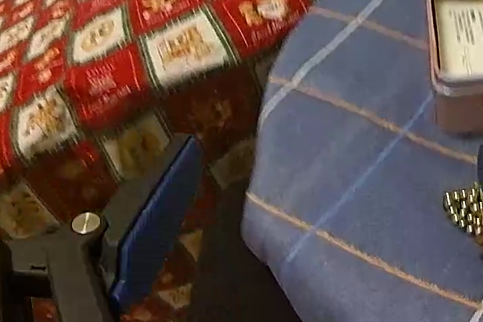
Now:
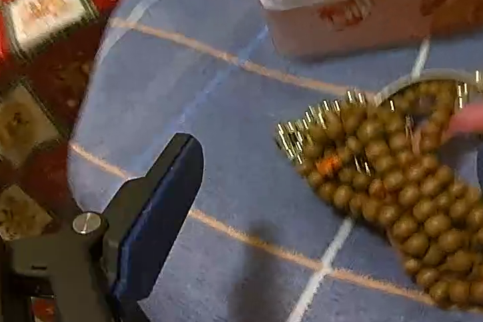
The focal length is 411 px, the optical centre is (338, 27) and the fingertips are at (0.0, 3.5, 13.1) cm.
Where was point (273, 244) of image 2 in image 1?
[442, 287]
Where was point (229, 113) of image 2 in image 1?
[401, 178]
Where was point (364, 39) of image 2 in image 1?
out of view
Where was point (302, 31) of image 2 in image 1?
[465, 113]
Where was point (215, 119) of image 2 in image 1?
[388, 182]
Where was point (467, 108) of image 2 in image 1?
out of view
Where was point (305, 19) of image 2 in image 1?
[470, 104]
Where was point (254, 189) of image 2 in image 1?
[424, 242]
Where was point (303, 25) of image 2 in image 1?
[467, 108]
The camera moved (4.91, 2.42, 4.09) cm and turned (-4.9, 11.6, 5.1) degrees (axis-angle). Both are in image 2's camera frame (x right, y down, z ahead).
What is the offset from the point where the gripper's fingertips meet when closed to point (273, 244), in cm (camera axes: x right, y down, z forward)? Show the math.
Match in image 1: (442, 287)
Lens distortion: too large to triangulate
Estimated depth ≈ 13.5 cm
Right of the camera ≈ -2.4 cm
Down from the camera ≈ 8.0 cm
From the fingertips = (right, down, depth) - fingertips = (-2.4, 8.0, 13.5) - (0.0, 3.5, 13.1) = (-2.4, 4.5, 0.4) cm
Between the fingers? no
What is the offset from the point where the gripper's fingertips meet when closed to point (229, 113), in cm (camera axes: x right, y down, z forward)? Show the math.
Match in image 1: (401, 178)
Lens distortion: too large to triangulate
Estimated depth ≈ 19.1 cm
Right of the camera ≈ -5.2 cm
Down from the camera ≈ 4.1 cm
From the fingertips = (right, down, depth) - fingertips = (-5.2, 4.1, 19.1) - (0.0, 3.5, 13.1) = (-5.2, 0.6, 6.0) cm
Between the fingers? no
